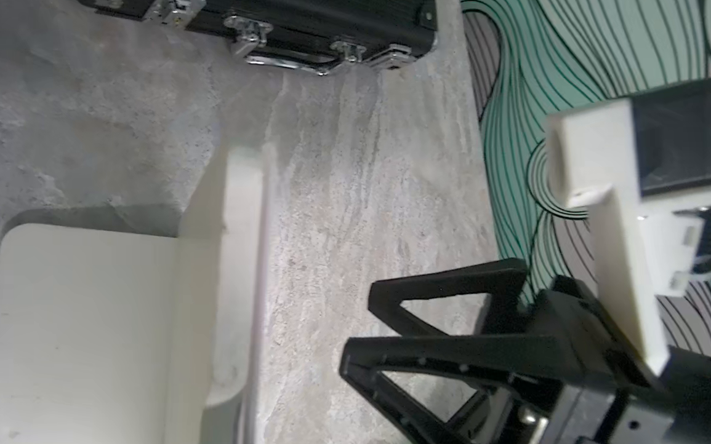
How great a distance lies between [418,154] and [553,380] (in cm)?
37.7

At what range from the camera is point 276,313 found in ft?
1.128

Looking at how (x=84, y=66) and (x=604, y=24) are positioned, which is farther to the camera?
(x=604, y=24)

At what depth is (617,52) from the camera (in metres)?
0.516

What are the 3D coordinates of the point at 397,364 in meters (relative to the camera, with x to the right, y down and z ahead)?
(0.016, 0.052, 0.156)

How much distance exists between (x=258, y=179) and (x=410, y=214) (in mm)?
384

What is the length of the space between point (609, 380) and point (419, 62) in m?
0.428

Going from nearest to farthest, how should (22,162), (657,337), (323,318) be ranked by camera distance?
(657,337) → (22,162) → (323,318)

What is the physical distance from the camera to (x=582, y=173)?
0.480 ft

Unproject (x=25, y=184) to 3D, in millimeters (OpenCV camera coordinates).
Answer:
(-190, -20, 235)

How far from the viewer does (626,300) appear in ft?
0.498

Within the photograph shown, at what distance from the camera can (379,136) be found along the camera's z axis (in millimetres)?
447

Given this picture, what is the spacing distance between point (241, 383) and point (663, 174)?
14.5 centimetres

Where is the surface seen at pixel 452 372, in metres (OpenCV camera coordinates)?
(0.035, 0.051, 0.146)

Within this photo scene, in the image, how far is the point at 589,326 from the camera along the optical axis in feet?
0.525

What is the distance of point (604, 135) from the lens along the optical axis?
0.144m

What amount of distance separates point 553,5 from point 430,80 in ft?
0.603

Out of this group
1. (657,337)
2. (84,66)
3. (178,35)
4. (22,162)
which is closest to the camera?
(657,337)

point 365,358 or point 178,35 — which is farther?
point 178,35

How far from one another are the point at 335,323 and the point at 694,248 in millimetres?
284

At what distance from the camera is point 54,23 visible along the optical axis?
0.830ft

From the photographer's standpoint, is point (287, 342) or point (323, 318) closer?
point (287, 342)

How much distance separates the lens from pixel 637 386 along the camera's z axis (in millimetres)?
129
